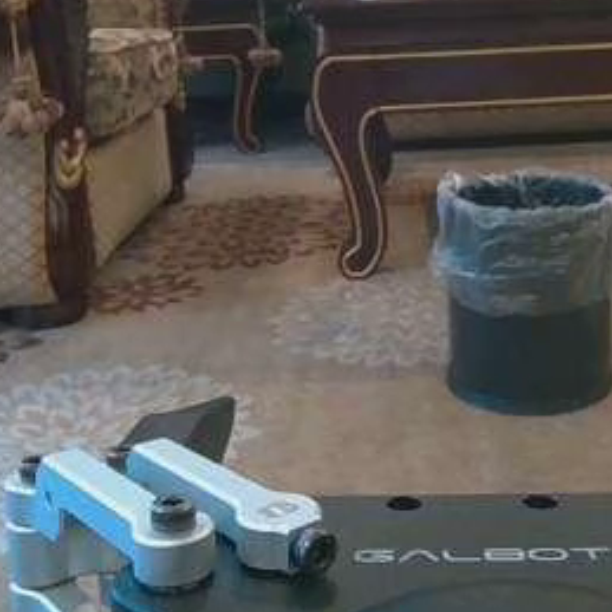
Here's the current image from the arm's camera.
From the image, the width of the black trash bin is estimated at 202 millimetres.
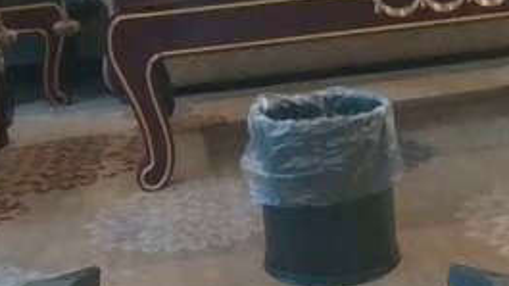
From the image, the width of the trash bin is estimated at 222 millimetres.
